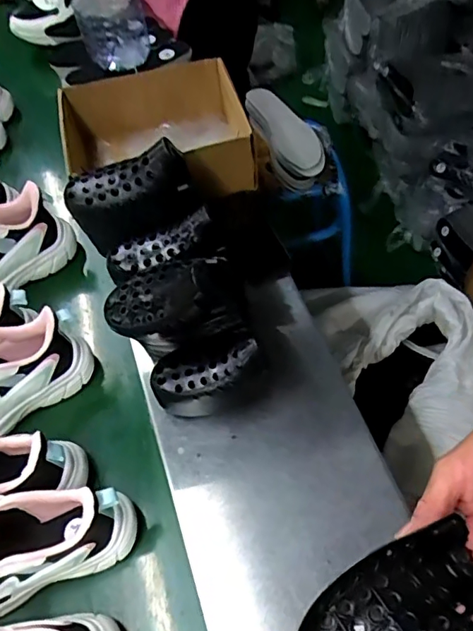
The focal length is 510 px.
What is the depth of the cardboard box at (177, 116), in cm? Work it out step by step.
Opposite edges: (59, 127), (251, 127)
Real size ≈ 29.8 cm
Size in pixels = 251 - 59 = 192 px
Depth = focal length · real size / size in pixels = 510 · 29.8 / 192 = 79.2 cm
